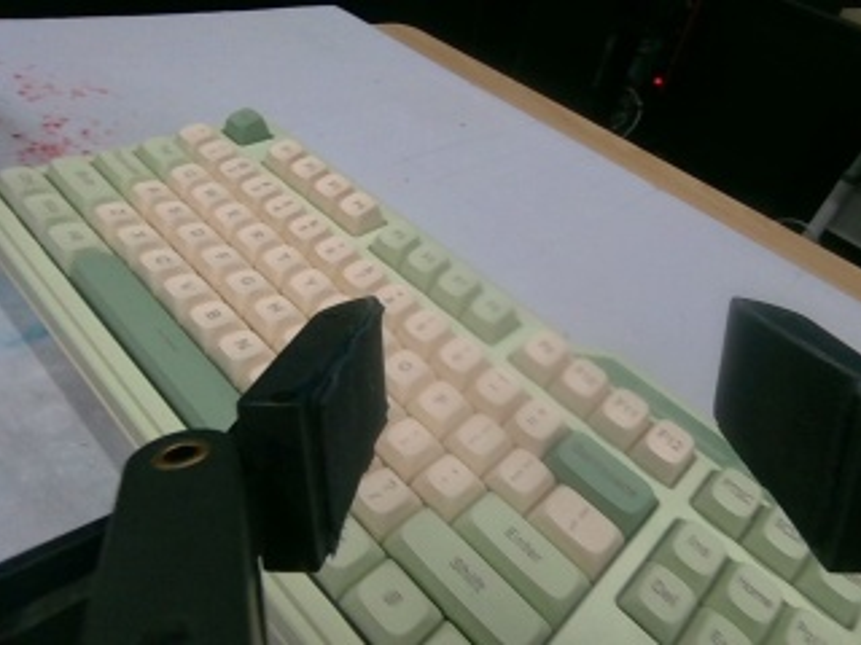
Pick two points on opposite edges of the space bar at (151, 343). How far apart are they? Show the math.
Physical span ≈ 1.7 cm
Edge pixels: (134, 358), (175, 324)
Span in the image = √((175 − 134)² + (358 − 324)²) = 53 px
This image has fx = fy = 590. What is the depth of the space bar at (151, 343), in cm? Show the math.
Depth = focal length × physical span / span in the image = 590 × 1.7 / 53 = 18.9 cm
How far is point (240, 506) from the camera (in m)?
0.060
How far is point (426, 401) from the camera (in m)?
0.202
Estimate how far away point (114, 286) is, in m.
0.212
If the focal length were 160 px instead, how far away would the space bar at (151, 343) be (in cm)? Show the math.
Depth = focal length × physical span / span in the image = 160 × 1.7 / 53 = 5.1 cm
